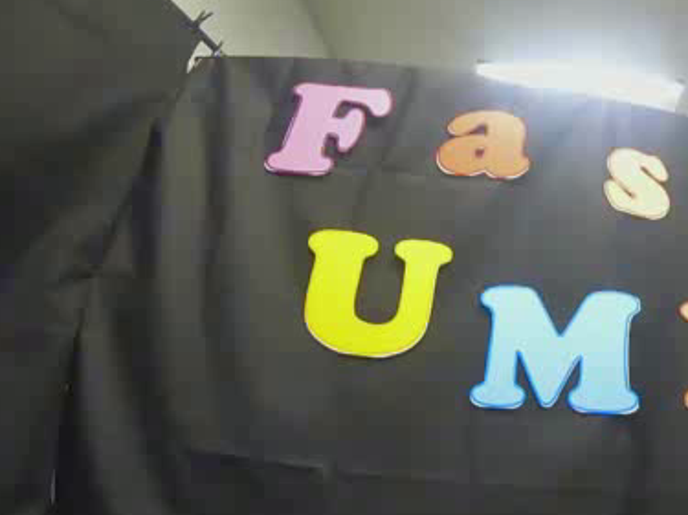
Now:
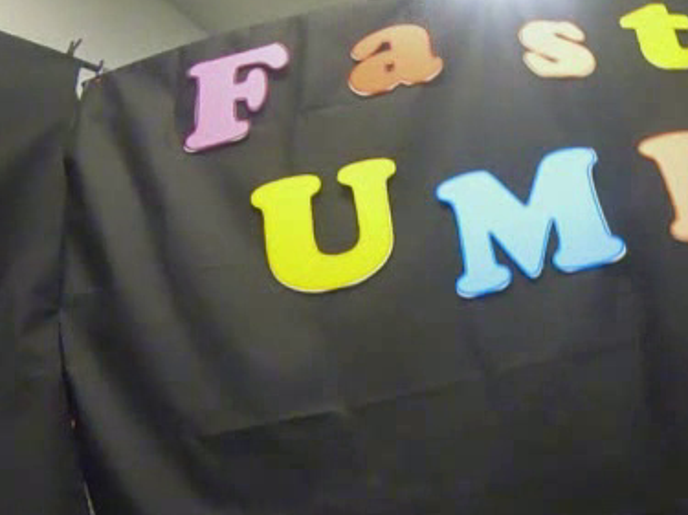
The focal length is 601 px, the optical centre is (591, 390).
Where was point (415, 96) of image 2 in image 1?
[493, 190]
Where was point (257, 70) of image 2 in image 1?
[358, 111]
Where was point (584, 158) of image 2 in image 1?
[628, 304]
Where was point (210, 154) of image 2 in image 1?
[286, 179]
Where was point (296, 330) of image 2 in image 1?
[308, 381]
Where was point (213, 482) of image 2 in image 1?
[178, 497]
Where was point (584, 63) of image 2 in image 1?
[658, 205]
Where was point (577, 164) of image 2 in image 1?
[620, 308]
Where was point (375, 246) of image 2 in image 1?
[408, 327]
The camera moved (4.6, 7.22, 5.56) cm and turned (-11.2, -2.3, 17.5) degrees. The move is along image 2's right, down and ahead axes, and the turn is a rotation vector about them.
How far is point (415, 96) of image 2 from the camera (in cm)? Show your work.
Same point in image 1: (493, 190)
Lens distortion: too large to triangulate
Depth by eye ≈ 122.5 cm
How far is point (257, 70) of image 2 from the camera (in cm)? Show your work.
Same point in image 1: (358, 111)
Lens distortion: too large to triangulate
Depth by eye ≈ 116.9 cm
